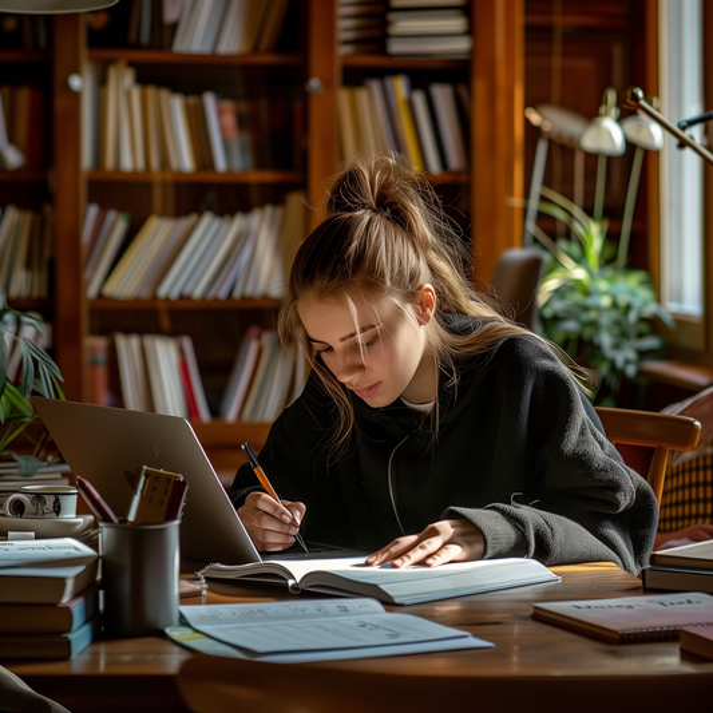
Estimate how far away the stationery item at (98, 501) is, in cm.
184.9
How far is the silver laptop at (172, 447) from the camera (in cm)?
209.1
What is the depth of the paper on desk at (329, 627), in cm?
179.0
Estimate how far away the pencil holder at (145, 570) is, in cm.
183.2
